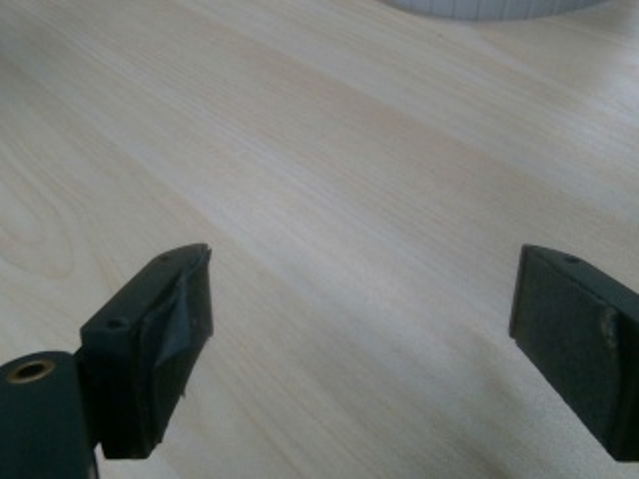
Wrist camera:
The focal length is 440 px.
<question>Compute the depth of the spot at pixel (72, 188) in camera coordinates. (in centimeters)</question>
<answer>The depth is 17.6 cm.</answer>
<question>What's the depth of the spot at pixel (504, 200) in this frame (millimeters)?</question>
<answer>Roughly 146 mm from the viewpoint.</answer>
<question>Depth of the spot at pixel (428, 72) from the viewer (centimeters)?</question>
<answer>Roughly 17.9 cm from the viewpoint.</answer>
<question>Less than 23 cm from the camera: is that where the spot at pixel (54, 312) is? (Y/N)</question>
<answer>Y</answer>
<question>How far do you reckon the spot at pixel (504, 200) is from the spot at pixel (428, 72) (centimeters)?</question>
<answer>My estimate is 6.7 cm.</answer>
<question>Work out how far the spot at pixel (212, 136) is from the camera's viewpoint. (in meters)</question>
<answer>That's 0.179 m.</answer>
